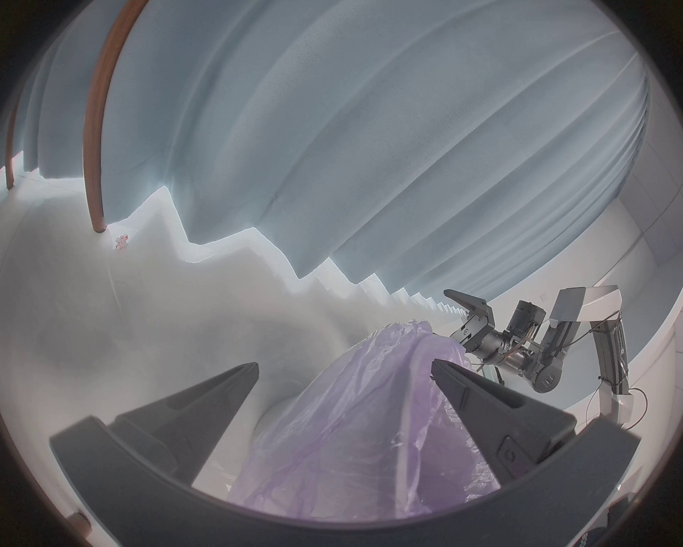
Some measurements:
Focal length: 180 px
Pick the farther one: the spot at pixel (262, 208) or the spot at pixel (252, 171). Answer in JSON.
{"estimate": "spot at pixel (262, 208)"}
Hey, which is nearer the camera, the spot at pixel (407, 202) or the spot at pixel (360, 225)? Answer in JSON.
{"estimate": "spot at pixel (360, 225)"}
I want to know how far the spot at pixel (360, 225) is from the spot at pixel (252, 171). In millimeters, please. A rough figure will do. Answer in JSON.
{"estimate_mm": 190}
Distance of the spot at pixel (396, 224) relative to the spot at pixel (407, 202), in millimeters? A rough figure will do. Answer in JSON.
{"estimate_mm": 56}
